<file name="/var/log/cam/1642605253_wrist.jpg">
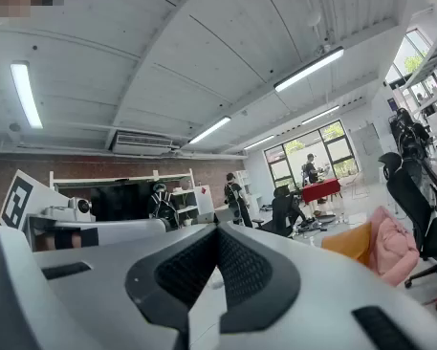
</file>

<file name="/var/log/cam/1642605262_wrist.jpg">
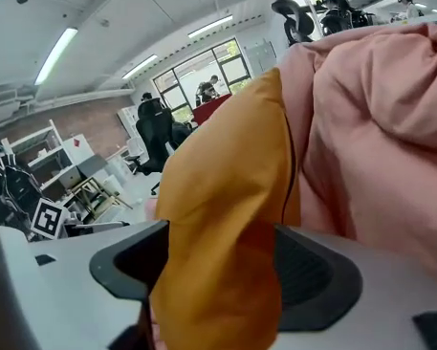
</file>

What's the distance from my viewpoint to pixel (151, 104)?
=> 4.2 ft.
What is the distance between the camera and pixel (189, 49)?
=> 13.0 ft.
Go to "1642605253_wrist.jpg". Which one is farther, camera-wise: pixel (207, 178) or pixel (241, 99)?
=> Pixel (207, 178).
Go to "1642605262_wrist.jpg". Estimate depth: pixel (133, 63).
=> 9.8 ft.
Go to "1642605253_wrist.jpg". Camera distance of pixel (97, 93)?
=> 5.1 ft.
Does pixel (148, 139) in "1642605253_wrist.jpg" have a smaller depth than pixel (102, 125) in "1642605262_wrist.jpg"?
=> Yep.
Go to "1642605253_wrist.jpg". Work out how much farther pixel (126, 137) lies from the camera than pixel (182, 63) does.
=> 3.6 ft.
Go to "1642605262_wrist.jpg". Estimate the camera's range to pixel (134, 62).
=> 9.7 ft.
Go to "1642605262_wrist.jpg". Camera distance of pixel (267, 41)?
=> 11.2 ft.
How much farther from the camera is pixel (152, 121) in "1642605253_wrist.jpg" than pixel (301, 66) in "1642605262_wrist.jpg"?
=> 8.4 ft.
